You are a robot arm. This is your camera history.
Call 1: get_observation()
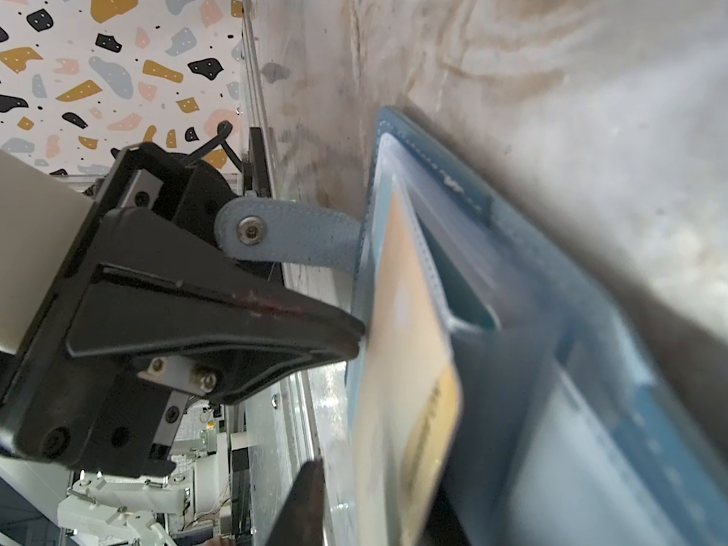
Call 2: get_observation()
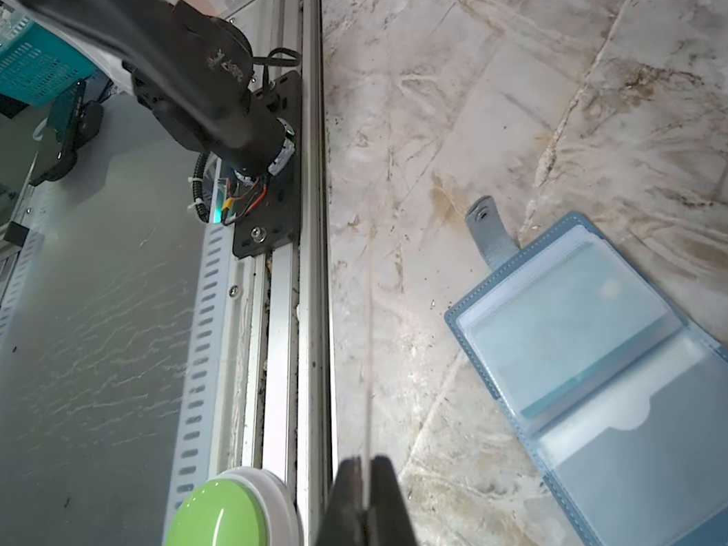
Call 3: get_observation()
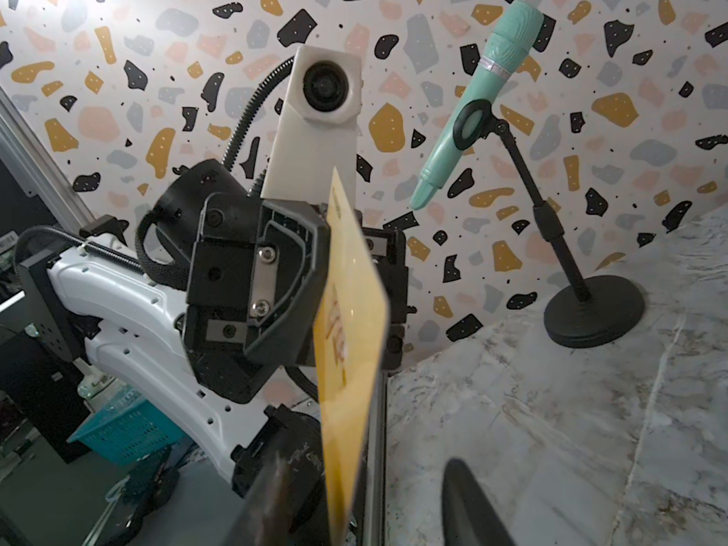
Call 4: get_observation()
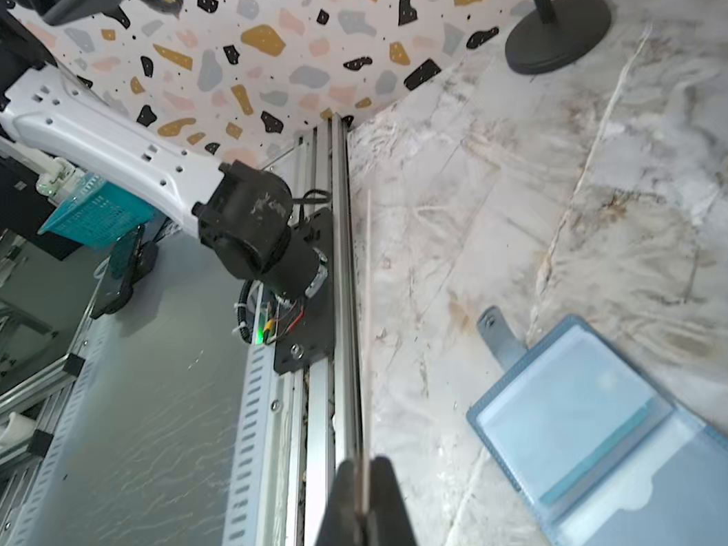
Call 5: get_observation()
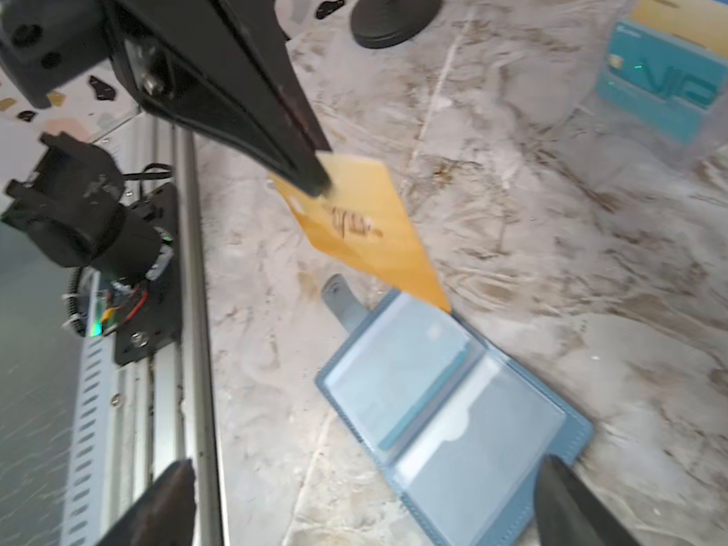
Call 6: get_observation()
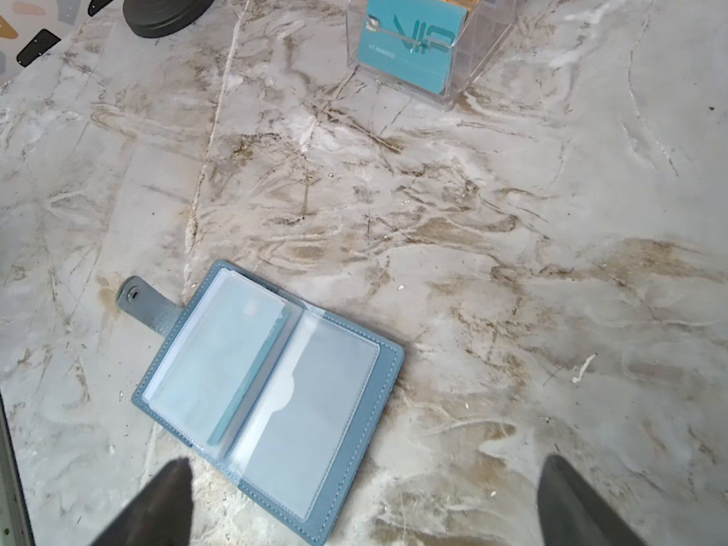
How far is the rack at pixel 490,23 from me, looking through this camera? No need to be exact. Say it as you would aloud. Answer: thirteen inches
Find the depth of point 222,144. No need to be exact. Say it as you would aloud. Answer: fifteen inches
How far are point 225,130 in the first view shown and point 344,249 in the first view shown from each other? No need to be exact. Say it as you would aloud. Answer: twenty-three inches
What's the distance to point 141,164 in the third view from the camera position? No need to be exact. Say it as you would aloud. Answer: twenty-eight inches
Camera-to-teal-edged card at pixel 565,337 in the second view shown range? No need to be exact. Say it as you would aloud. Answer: ten inches
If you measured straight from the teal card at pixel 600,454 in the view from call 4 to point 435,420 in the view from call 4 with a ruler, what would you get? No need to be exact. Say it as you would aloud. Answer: five inches
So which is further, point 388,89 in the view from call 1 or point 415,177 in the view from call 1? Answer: point 388,89 in the view from call 1
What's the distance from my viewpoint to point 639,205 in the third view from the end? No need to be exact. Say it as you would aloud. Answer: fourteen inches
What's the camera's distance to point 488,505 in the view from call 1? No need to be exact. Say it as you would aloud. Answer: three inches
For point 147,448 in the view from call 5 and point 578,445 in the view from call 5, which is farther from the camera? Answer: point 147,448 in the view from call 5
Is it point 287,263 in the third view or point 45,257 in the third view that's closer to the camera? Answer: point 287,263 in the third view
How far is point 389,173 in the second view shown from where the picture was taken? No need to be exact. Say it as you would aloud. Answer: fifteen inches
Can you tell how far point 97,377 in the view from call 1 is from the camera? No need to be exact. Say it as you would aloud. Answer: six inches
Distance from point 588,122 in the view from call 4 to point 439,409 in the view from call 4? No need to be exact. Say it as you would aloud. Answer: eleven inches
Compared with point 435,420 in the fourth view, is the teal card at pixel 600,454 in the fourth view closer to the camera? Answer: yes
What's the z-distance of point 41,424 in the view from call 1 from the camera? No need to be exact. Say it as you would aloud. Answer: five inches
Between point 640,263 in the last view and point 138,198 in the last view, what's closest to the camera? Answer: point 640,263 in the last view
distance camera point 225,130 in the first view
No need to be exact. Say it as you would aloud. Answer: twenty-seven inches
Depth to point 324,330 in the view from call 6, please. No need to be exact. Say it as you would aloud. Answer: eleven inches
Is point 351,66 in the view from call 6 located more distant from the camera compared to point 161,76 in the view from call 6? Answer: no
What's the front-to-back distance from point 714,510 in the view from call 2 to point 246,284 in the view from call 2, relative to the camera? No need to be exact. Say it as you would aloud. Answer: eight inches
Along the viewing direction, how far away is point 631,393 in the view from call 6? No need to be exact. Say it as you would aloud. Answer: ten inches
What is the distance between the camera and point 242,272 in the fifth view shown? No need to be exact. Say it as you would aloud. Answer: seventeen inches
